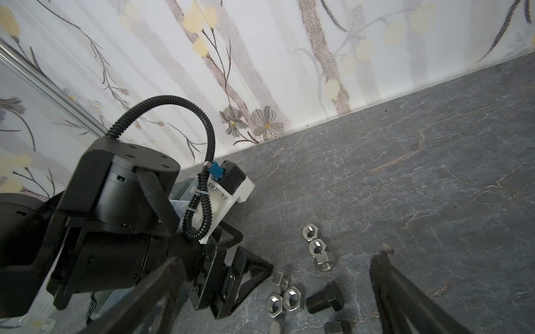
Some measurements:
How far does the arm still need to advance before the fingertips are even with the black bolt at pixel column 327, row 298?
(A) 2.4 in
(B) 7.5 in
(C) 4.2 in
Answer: A
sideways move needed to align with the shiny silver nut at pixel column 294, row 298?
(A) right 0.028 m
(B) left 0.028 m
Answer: A
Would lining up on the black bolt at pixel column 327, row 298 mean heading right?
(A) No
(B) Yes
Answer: B
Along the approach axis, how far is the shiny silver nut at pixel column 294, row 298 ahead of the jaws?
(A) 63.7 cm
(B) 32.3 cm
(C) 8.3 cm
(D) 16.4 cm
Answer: C
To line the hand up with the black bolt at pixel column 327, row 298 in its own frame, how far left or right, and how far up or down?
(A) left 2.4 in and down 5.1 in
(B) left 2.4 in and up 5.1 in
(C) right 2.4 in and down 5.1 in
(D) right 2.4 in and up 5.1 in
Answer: C
